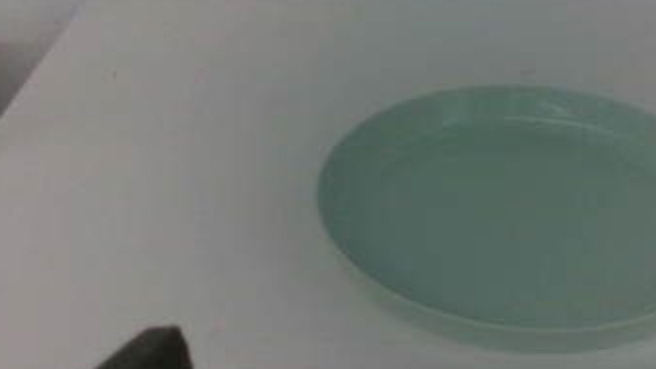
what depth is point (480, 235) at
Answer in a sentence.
Seen from the camera, point (480, 235) lies at a depth of 38.7 centimetres.
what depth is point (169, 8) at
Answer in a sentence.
Seen from the camera, point (169, 8) lies at a depth of 63.5 centimetres.
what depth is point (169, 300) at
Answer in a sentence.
Seen from the camera, point (169, 300) lies at a depth of 36.7 centimetres.
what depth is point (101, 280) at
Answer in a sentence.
Seen from the camera, point (101, 280) lies at a depth of 38.1 centimetres.
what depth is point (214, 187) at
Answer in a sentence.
Seen from the camera, point (214, 187) lies at a depth of 43.5 centimetres.
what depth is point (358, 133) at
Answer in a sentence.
Seen from the camera, point (358, 133) lies at a depth of 44.0 centimetres.
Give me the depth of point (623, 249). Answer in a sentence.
The depth of point (623, 249) is 37.2 centimetres.
